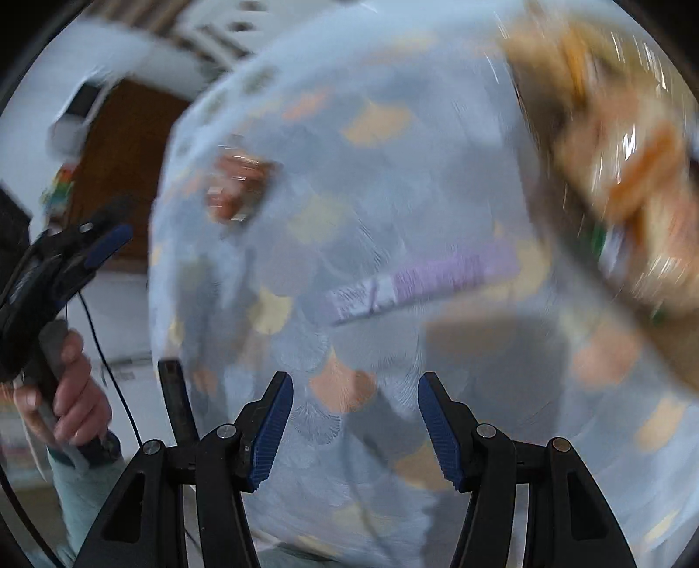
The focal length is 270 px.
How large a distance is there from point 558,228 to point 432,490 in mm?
191

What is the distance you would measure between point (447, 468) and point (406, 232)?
0.452 ft

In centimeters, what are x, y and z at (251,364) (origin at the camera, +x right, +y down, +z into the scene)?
(-9.1, 5.2, 23.7)

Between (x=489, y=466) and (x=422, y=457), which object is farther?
(x=422, y=457)

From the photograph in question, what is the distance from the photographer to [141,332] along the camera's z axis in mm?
1146

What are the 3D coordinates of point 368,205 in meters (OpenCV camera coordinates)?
(0.012, -0.072, 0.179)

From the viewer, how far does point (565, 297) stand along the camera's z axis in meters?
0.119

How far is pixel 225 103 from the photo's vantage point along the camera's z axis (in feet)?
0.992

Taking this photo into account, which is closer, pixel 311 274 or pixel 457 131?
pixel 457 131

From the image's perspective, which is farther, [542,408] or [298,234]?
[298,234]

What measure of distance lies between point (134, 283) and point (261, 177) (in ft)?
4.663

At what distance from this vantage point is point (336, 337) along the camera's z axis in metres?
0.193

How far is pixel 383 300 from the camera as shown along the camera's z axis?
17.5 centimetres

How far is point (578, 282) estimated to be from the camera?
114mm

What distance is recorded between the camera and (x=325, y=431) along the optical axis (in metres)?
0.199

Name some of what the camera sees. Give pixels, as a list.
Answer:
- wooden door [127, 166]

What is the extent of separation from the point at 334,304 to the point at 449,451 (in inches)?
5.35

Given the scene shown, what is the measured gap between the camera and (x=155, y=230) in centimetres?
36.0
